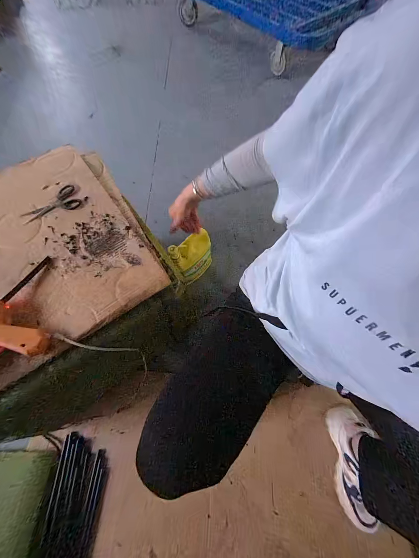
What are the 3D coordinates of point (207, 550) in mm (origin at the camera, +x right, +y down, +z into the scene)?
(-3, 664, 544)

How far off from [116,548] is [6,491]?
1.123 ft

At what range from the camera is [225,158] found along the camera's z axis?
42.0cm

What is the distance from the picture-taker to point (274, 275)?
35.8cm

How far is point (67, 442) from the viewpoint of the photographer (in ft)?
2.174

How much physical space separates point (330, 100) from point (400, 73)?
0.049 meters

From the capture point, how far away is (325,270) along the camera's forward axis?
0.220 m

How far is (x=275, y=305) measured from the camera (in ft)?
1.190

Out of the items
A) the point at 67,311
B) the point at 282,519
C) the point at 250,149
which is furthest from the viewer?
the point at 282,519

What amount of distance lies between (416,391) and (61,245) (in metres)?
0.659

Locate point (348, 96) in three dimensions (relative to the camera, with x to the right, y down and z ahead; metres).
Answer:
(0.093, -0.123, 0.143)

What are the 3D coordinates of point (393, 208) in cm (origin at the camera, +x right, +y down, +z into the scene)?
(12.3, -4.7, 14.5)

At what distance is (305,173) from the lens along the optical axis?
21.8 centimetres

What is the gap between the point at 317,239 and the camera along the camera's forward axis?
220 millimetres

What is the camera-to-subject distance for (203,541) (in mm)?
553

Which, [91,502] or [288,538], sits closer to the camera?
[288,538]

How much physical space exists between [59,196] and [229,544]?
0.982 meters

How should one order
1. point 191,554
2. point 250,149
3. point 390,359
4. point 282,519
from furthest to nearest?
point 282,519 → point 191,554 → point 250,149 → point 390,359

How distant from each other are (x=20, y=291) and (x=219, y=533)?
76.7 cm

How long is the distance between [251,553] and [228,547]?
5.7 cm

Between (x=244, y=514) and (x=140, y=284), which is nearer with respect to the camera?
(x=140, y=284)

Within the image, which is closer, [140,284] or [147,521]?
[140,284]

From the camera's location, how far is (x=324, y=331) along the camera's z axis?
0.253 metres
